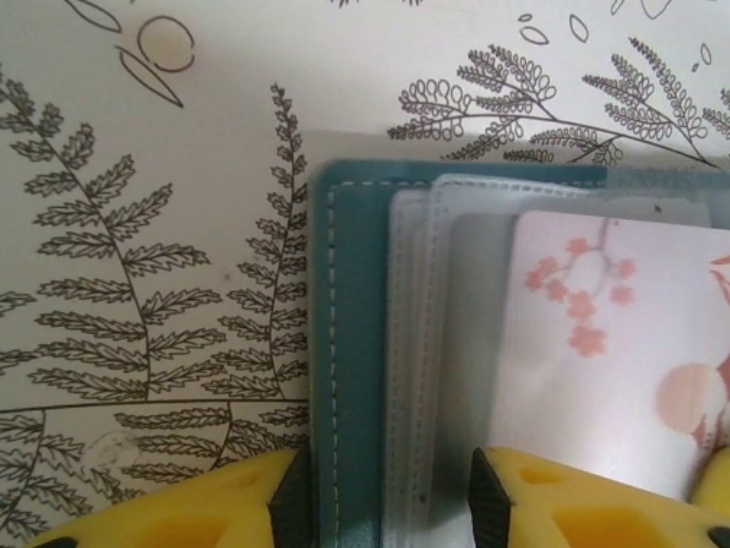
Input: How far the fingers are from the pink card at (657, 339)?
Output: ~5.3 centimeters
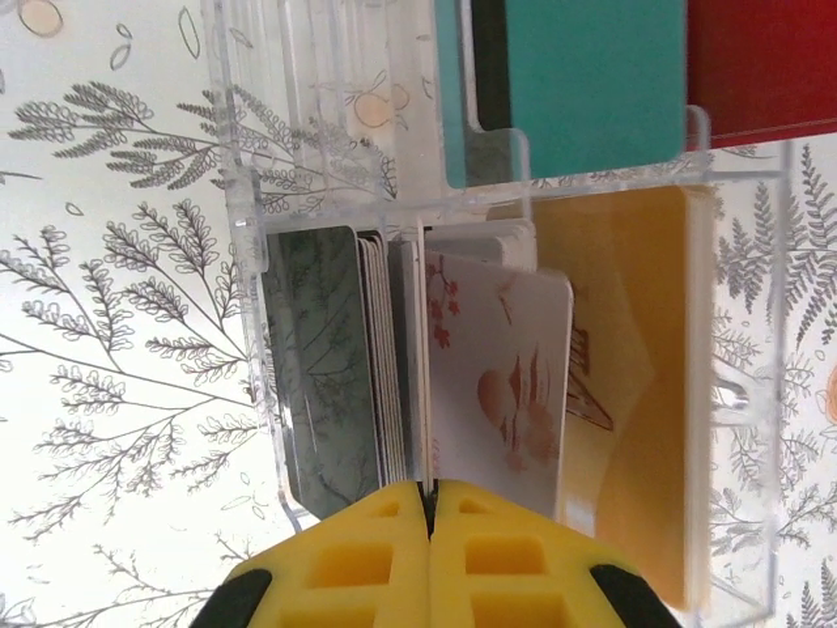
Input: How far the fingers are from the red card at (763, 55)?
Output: ~10.2 centimeters
